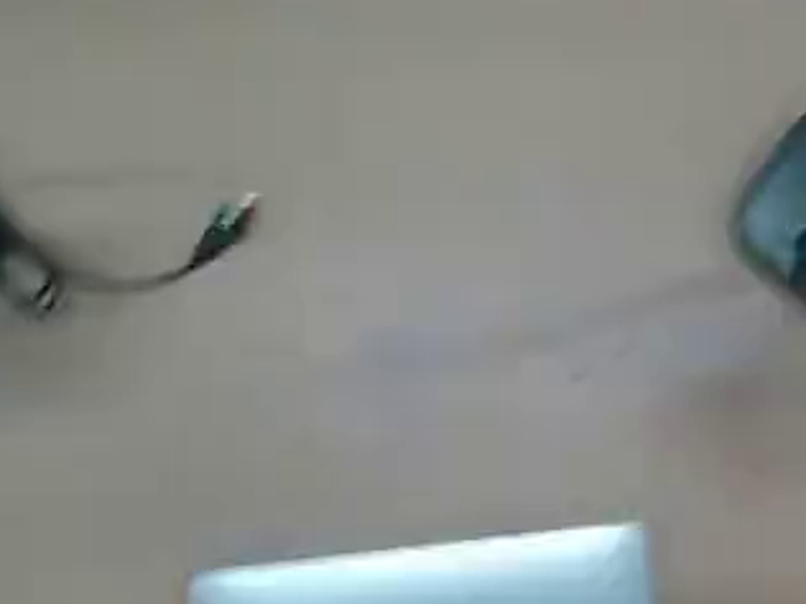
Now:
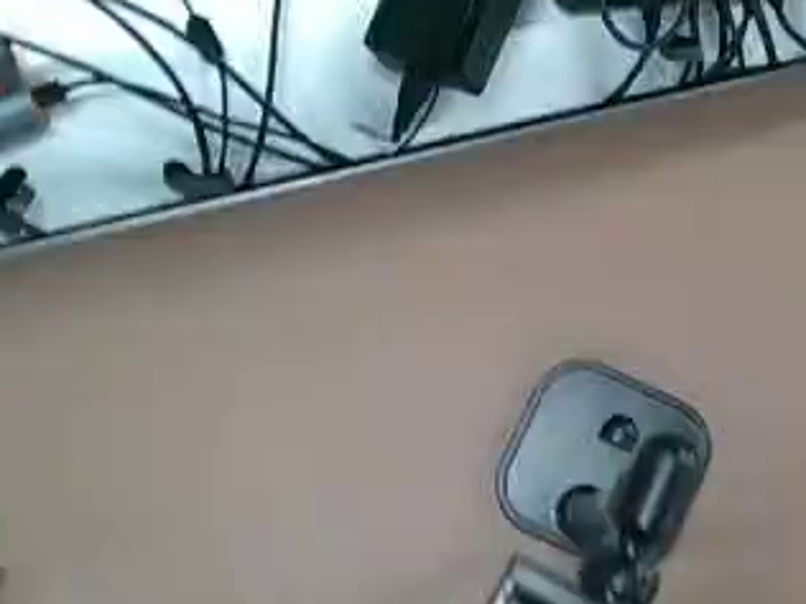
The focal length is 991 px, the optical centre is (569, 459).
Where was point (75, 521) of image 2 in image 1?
[330, 172]
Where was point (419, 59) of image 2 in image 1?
out of view
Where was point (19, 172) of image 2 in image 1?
out of view
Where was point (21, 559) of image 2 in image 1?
[276, 199]
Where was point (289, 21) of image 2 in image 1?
out of view
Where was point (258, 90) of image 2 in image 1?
out of view
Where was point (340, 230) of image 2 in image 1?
out of view
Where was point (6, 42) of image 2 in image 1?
out of view
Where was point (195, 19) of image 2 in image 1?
out of view
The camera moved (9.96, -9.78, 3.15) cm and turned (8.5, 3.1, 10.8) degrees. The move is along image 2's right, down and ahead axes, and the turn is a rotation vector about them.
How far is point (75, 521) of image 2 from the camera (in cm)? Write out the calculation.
Same point in image 1: (330, 172)
Lens distortion: small
Corrected for the turn = (330, 172) rotated by (-8.5, -3.1, -10.8) degrees = (245, 375)
Parallax in x = 245 - 75 = 170 px
Pixels from centre = 245 - 569 = -324 px
Depth = (focal length · move right - pixels from centre · move ahead) / parallax = (991 · 9.96 - (-324) · 3.15) / 170 = (9870.36 - (-1020.6)) / 170 = 10890.96 / 170 = 64.1 cm
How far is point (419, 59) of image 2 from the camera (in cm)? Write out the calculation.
Same point in image 1: out of view, so can't triangulate
Depth by eye ≈ 65.5 cm
